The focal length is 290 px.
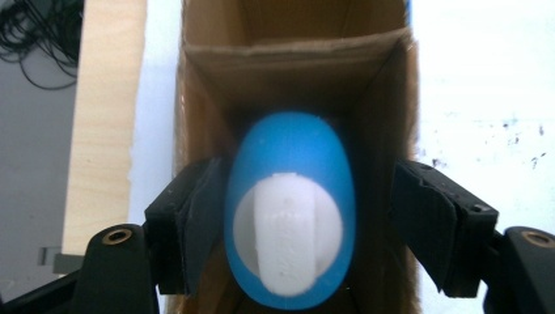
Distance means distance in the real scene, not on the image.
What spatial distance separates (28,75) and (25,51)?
0.09 metres

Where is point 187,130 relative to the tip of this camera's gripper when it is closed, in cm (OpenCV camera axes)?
(-4.8, -1.9, 0.9)

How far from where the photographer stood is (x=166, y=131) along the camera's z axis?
0.30 metres

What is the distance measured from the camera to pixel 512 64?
0.903 feet

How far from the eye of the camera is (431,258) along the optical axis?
0.08 meters

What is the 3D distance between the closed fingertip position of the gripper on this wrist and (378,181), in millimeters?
54

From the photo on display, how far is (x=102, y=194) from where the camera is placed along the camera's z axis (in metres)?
0.31

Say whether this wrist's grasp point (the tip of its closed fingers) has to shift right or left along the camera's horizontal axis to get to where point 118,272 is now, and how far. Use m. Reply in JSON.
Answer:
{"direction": "left", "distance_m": 0.040}

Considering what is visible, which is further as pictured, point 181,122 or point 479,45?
point 479,45

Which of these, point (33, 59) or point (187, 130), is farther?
point (33, 59)

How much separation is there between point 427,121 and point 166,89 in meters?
0.27

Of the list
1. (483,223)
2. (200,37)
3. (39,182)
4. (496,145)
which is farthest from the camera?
(39,182)

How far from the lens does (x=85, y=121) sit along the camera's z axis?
321mm

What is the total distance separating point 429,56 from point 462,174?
120mm

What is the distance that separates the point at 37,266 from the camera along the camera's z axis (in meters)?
0.99

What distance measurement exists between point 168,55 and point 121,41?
0.07 m

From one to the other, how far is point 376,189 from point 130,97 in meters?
0.29

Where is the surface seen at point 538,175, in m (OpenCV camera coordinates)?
(0.241, 0.017, 0.260)

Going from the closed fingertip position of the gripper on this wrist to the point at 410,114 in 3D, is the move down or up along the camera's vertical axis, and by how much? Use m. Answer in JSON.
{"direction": "up", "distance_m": 0.025}

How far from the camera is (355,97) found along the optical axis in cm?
18.2

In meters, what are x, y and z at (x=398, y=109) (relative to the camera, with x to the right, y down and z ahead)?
(0.052, -0.021, 0.122)

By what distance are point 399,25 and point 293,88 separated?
61mm

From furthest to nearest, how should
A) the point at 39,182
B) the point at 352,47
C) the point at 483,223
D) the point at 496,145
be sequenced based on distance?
the point at 39,182, the point at 496,145, the point at 352,47, the point at 483,223

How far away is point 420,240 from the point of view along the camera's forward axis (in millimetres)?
81

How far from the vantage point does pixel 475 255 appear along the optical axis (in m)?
0.07

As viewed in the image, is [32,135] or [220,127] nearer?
[220,127]

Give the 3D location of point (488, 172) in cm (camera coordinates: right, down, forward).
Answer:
(19.8, 1.4, 26.4)
